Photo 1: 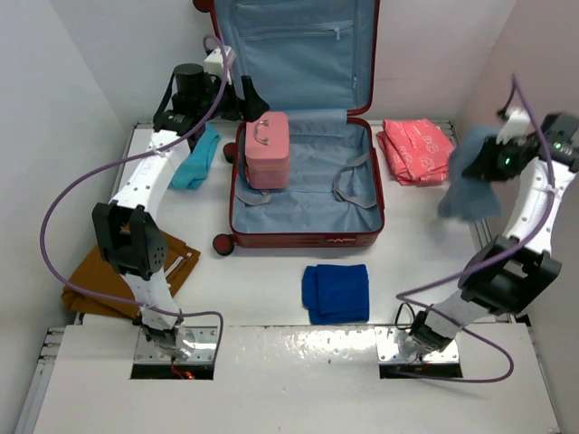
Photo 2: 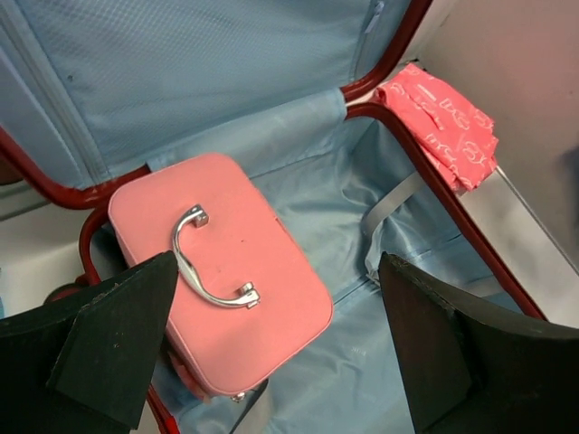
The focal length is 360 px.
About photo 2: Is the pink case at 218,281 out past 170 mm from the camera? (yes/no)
yes
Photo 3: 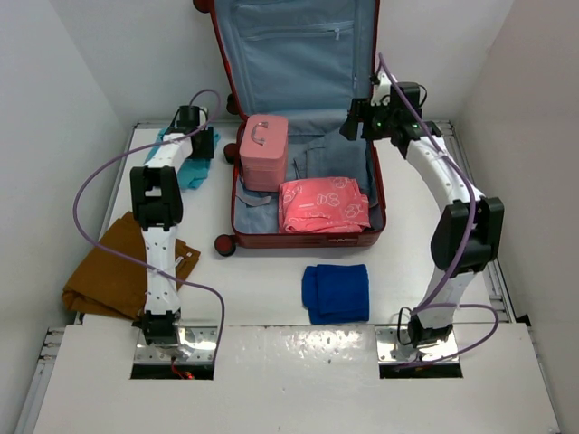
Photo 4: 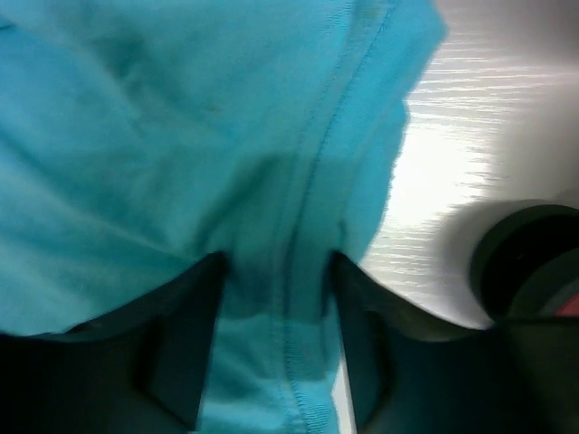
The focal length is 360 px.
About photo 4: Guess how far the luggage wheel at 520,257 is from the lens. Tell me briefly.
The depth of the luggage wheel at 520,257 is 121 mm.
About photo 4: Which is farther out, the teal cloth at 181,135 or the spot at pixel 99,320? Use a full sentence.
Of the teal cloth at 181,135 and the spot at pixel 99,320, the camera is farther from the teal cloth at 181,135.
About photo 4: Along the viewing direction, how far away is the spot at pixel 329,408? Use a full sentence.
The spot at pixel 329,408 is at a depth of 151 mm.
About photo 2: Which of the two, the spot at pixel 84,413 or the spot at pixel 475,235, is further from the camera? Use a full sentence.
Between the spot at pixel 84,413 and the spot at pixel 475,235, the one lying at greater depth is the spot at pixel 475,235.
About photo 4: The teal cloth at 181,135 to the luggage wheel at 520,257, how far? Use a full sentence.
The 3D distance between the teal cloth at 181,135 and the luggage wheel at 520,257 comes to 130 mm.
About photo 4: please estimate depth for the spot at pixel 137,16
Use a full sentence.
The spot at pixel 137,16 appears at a camera distance of 125 mm.
